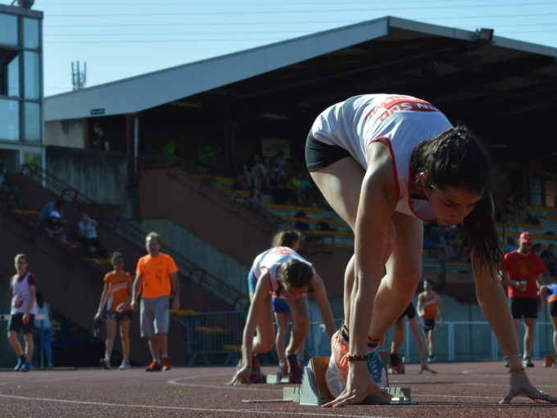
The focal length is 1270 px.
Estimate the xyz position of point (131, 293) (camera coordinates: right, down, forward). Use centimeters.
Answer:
(-239, 137, 2075)

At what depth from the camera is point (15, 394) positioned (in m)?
10.5

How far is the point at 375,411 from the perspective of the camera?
21.3 ft

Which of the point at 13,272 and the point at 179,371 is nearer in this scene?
the point at 179,371

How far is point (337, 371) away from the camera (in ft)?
22.9

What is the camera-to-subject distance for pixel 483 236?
21.6 ft

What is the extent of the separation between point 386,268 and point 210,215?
24.4 metres

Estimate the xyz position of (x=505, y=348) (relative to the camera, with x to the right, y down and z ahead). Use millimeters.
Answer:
(1240, 762, 6846)

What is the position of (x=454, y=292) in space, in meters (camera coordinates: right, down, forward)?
(4.33, 2.05, 30.98)

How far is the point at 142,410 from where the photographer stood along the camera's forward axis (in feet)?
24.8

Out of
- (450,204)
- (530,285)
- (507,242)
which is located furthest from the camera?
(507,242)

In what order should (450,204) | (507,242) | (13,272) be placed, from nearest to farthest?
(450,204)
(13,272)
(507,242)

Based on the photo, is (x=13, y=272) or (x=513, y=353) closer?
(x=513, y=353)

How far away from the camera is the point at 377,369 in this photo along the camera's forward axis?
6.95 metres

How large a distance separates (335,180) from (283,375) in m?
5.48

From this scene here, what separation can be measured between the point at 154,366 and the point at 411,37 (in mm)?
14156

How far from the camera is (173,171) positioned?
3312 centimetres

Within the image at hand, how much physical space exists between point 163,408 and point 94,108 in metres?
30.0

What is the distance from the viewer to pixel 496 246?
6624 millimetres

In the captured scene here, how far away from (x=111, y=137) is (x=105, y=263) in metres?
10.6

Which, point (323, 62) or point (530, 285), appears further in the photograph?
point (323, 62)

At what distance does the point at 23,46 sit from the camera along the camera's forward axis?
34.5m

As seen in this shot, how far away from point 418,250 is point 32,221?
24304 mm
